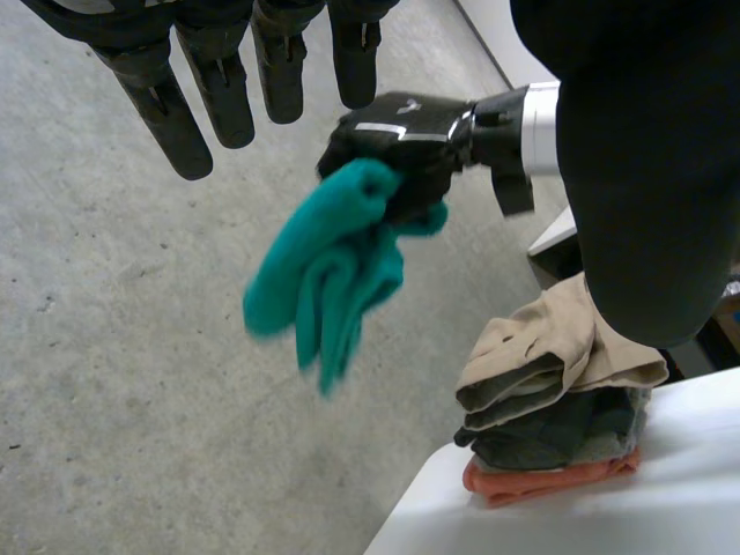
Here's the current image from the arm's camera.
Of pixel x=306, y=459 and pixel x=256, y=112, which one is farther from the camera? Pixel x=256, y=112
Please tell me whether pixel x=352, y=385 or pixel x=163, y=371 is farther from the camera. Pixel x=352, y=385
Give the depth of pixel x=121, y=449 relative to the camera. 57.1 cm
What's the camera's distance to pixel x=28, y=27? 73.4 cm
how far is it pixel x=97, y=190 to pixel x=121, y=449 38.9 cm
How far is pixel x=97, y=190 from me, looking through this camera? 69.3 cm
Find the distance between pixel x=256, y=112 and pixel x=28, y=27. 41.2 cm
